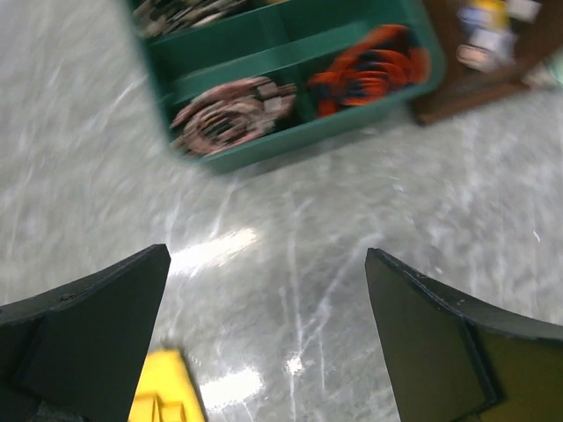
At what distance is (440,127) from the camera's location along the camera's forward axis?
365mm

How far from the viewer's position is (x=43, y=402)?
0.244 feet

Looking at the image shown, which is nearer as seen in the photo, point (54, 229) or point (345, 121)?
point (345, 121)

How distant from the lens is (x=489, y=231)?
13.86 inches

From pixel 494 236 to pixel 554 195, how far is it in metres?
0.081

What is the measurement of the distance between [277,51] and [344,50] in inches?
3.57

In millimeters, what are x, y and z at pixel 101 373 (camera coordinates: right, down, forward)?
(-50, 45, 95)

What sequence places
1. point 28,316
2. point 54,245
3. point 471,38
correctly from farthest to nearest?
point 54,245 > point 471,38 > point 28,316

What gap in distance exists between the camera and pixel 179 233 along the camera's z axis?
1.133ft

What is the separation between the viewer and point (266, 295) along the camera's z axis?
0.340 meters

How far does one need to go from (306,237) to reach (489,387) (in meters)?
0.286

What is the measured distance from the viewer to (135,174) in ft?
1.153

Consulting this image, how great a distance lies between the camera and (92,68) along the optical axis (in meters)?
0.365

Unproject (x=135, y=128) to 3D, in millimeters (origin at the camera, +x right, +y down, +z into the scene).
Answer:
(-151, -88, 357)

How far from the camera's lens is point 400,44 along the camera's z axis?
0.307 m

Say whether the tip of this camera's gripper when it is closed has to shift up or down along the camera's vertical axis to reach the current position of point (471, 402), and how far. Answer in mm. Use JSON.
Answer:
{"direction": "down", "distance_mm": 21}

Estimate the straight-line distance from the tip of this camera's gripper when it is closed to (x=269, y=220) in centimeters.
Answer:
20.0

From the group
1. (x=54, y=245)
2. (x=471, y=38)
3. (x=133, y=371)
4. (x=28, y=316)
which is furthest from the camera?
(x=54, y=245)

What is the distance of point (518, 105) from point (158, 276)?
0.411 meters

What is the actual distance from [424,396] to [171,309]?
0.290 metres

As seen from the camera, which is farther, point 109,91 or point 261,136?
point 109,91

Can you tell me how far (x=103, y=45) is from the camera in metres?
0.368

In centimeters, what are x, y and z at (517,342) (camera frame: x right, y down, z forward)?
(3.7, 2.0, 5.3)

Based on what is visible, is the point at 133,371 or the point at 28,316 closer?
the point at 28,316

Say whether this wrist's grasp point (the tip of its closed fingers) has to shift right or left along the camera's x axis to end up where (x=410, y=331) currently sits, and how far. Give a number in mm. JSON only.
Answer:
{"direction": "right", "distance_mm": 43}

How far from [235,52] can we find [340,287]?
0.262m

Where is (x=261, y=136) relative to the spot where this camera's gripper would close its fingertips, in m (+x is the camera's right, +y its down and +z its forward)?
(-0.009, -0.079, 0.127)
